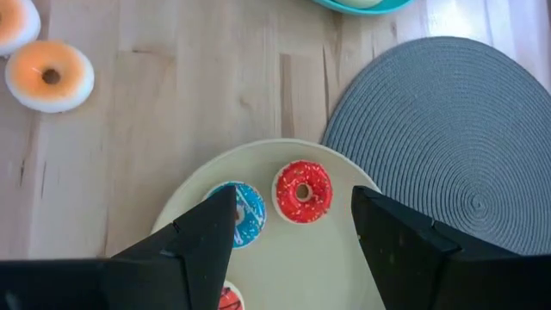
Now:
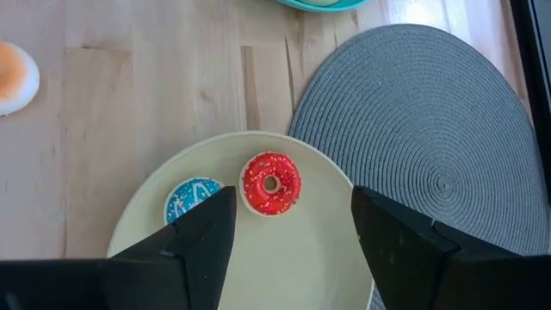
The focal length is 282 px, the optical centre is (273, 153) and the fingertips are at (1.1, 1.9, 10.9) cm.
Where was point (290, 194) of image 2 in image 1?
[322, 203]
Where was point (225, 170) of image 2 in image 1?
[259, 175]
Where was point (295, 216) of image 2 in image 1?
[325, 226]
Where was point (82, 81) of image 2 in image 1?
[130, 83]
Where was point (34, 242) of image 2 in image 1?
[80, 235]
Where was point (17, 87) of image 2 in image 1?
[73, 86]
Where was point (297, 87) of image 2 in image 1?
[332, 97]
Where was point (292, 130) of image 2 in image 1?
[325, 139]
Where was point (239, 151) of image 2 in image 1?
[273, 158]
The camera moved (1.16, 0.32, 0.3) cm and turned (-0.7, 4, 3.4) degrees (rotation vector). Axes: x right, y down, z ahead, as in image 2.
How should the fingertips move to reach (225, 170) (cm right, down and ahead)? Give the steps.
Same point in image 1: (259, 175)
Lens distortion: small
Corrected for the turn = (259, 175) rotated by (0.7, -4, -3.4) degrees = (240, 173)
Parallax in x = 240 - 225 = 15 px
Pixels from centre = 240 - 273 = -33 px
Depth = (focal length * move right - pixels from centre * move ahead) / parallax = (282 * 1.16 - (-33) * 0.3) / 15 = (327.12 - (-9.9)) / 15 = 337.02 / 15 = 22.5 cm
Right of the camera = (x - centre x) * depth / focal length = (225 - 273) * 22.5 / 282 = -3.8 cm
Down from the camera = (y - centre y) * depth / focal length = (170 - 153) * 22.5 / 282 = 1.4 cm
Offset = (right, down, depth) - fingertips = (-3.8, 1.4, 22.5) - (1.1, 1.9, 10.9) = (-4.9, -0.5, 11.6) cm
Between the fingers? no
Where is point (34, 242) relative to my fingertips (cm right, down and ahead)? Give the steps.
Same point in image 1: (80, 235)
Lens distortion: small
Corrected for the turn = (80, 235) rotated by (0.7, -4, -3.4) degrees = (56, 248)
Parallax in x = 56 - 34 = 22 px
Pixels from centre = 56 - 273 = -217 px
Depth = (focal length * move right - pixels from centre * move ahead) / parallax = (282 * 1.16 - (-217) * 0.3) / 22 = (327.12 - (-65.1)) / 22 = 392.22 / 22 = 17.8 cm
Right of the camera ≈ -15.3 cm
Down from the camera ≈ 5.7 cm
Offset = (right, down, depth) - fingertips = (-15.3, 5.7, 17.8) - (1.1, 1.9, 10.9) = (-16.4, 3.8, 6.9) cm
Between the fingers? no
